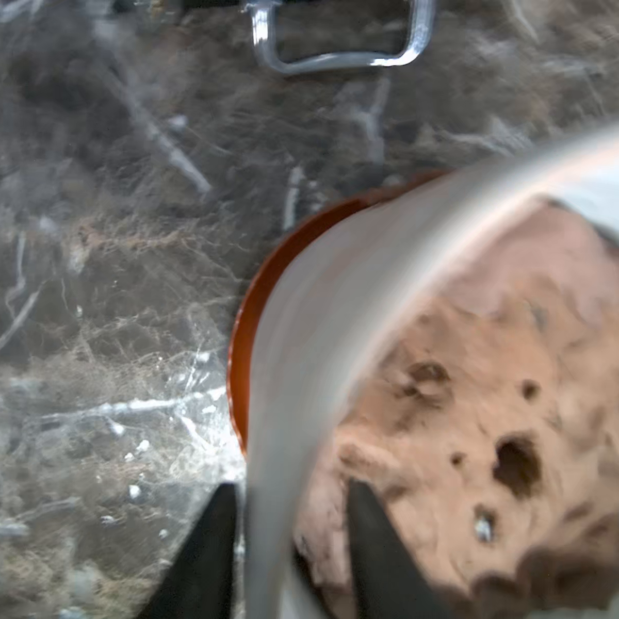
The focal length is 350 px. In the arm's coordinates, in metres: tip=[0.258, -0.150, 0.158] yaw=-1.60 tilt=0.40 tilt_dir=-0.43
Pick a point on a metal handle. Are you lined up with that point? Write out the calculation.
Metal handle: at (332, 61)
Going straight down, the gripper lands at: (257, 355)
Offset right in the image ≈ 0.049 m
Offset up in the image ≈ 0.177 m
Image right, in the arm's axes = (cos(yaw), sin(yaw)) = (cos(-1.60), sin(-1.60)) = (-0.029, -1.000)
Image up, in the arm's axes = (-sin(yaw), cos(yaw)) = (1.000, -0.029)
Move = offset right × image right + offset up × image up = 0.049 × (-0.029, -1.000) + 0.177 × (1.000, -0.029) = (0.176, -0.054) m
New position = tip + move = (0.258, -0.150) + (0.176, -0.054) = (0.434, -0.204) m
Length of the move = √(0.176² + (-0.054)²) = 0.184 m
Lined up (within 0.02 m)? 0.184 ≥ 0.02, so no
